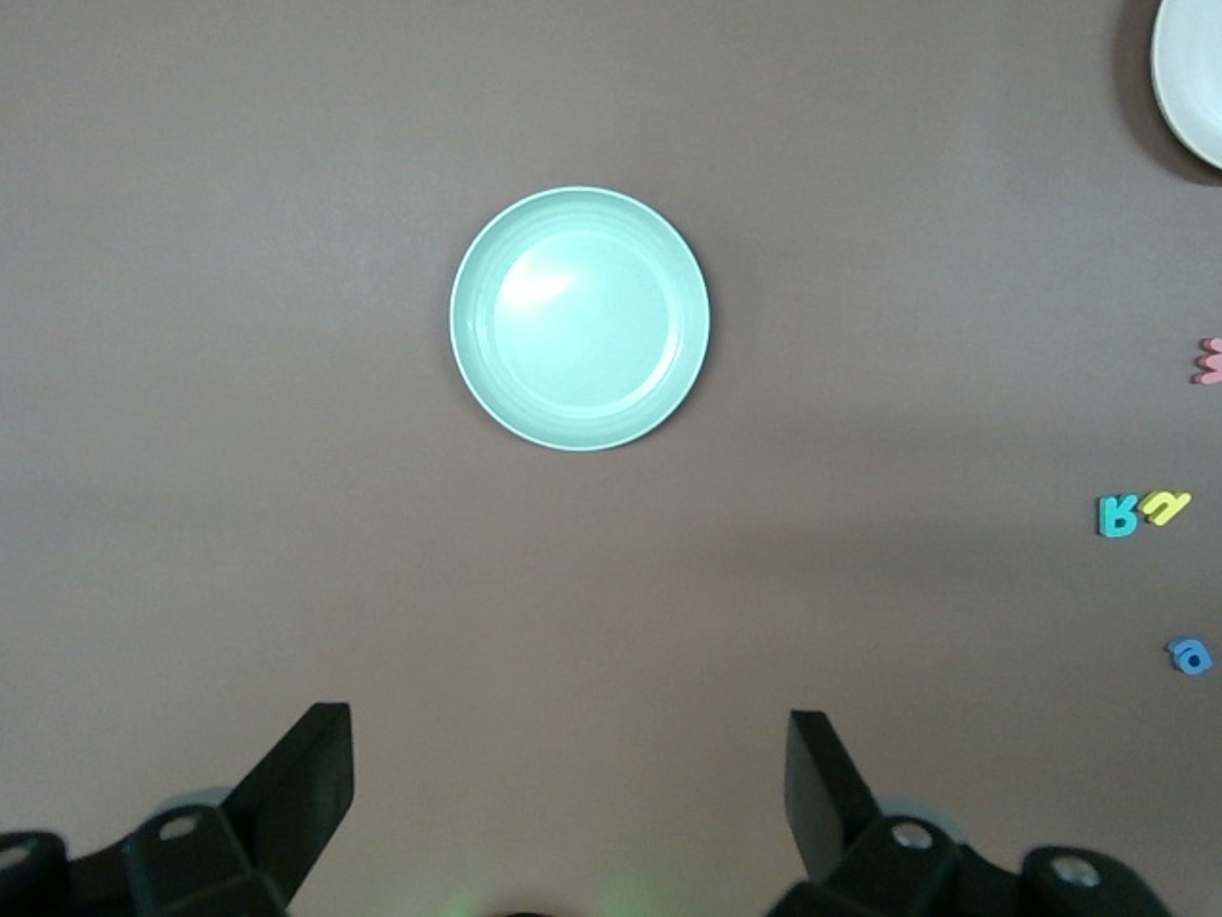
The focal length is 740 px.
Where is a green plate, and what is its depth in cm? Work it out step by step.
Position in the image: (579, 304)
Opposite edges: (580, 188), (580, 449)
Size in pixels = 449 - 188 = 261 px
Real size: about 19.8 cm
Distance = focal length * real size / size in pixels = 740 * 19.8 / 261 = 56.1 cm
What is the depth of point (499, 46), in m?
0.56
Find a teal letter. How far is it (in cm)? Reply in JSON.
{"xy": [1117, 520], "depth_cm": 60.5}
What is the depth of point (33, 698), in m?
0.67
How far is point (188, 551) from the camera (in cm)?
63.9
